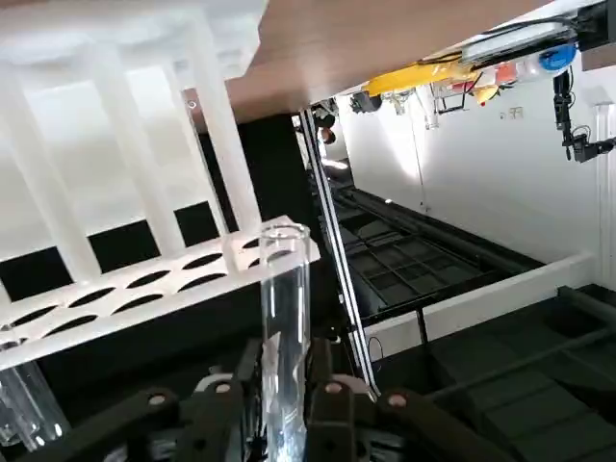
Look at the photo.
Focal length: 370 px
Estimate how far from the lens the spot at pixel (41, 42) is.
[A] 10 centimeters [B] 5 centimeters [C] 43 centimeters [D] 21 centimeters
[A] 10 centimeters
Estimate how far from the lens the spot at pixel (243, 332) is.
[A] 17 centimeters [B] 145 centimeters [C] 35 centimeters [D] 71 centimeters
[B] 145 centimeters
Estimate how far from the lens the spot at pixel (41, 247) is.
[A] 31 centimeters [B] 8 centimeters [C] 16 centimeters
[C] 16 centimeters
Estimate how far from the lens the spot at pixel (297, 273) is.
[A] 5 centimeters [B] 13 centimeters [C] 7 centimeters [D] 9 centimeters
[B] 13 centimeters
